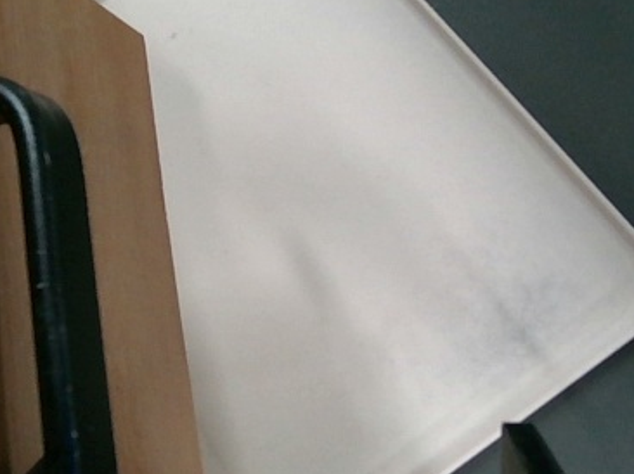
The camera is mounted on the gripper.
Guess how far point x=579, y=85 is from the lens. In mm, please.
roughly 348 mm
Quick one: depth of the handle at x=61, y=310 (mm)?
roughly 125 mm
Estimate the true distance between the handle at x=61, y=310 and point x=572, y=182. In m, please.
roughly 0.288 m
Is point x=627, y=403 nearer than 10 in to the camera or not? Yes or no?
no
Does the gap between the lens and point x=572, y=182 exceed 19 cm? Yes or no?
yes
